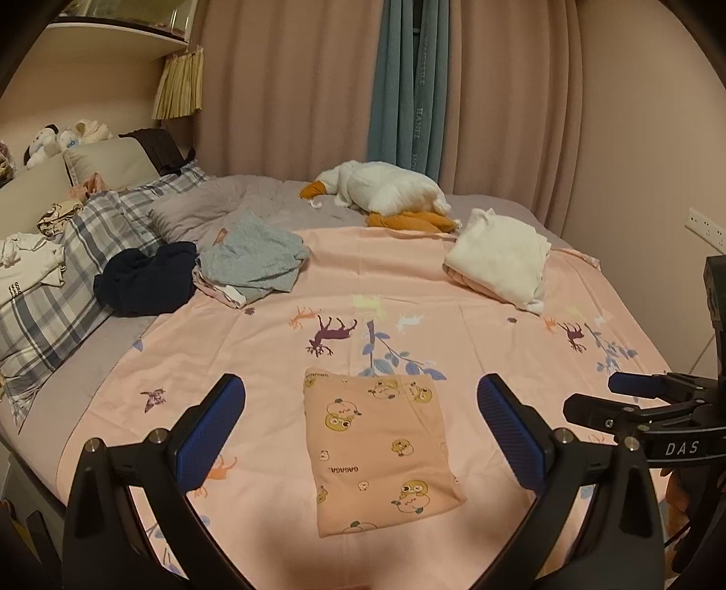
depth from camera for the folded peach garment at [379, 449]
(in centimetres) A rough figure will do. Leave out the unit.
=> 31
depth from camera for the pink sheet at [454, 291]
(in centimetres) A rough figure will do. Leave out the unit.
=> 69
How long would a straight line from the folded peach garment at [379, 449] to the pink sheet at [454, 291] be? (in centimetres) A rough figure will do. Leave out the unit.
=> 48
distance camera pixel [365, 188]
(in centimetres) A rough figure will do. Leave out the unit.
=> 94
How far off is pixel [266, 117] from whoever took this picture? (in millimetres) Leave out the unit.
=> 1153
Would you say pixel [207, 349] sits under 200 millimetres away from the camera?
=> no
